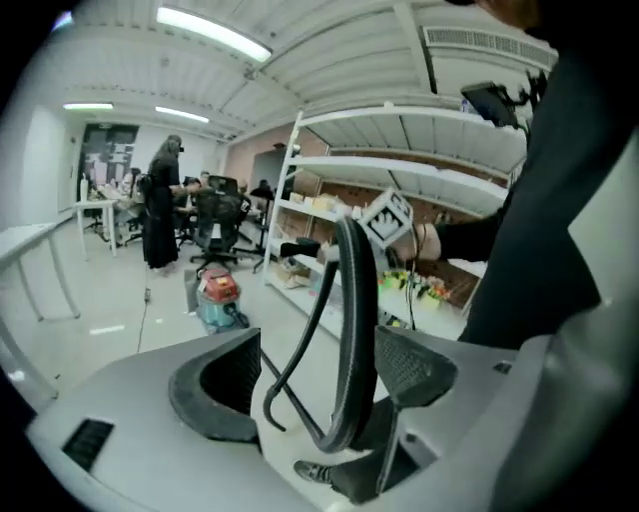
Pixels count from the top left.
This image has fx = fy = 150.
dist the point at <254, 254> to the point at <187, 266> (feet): 3.6
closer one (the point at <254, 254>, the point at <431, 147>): point at <431, 147>
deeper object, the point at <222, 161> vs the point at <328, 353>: point at <222, 161>
